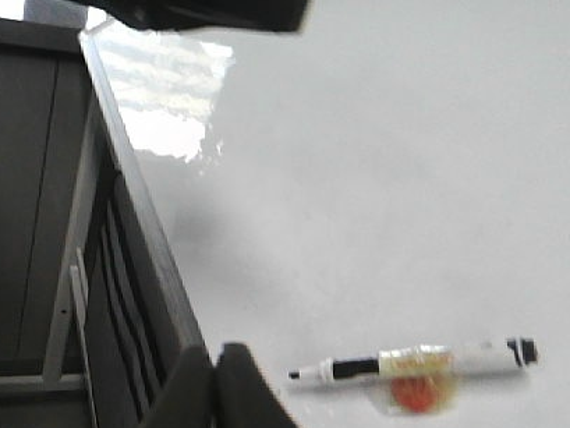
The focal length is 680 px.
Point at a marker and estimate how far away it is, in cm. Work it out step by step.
Pixel: (499, 356)
Edges: (290, 371), (537, 354)
Apparent size = sqrt((537 - 290)**2 + (371 - 354)**2) = 248 px
Physical size ~ 14.3 cm
Distance from the camera = focal length * physical size / apparent size = 680 * 14.3 / 248 = 39.2 cm
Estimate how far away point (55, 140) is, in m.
1.111
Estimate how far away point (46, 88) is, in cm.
105.3
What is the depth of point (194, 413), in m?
0.086
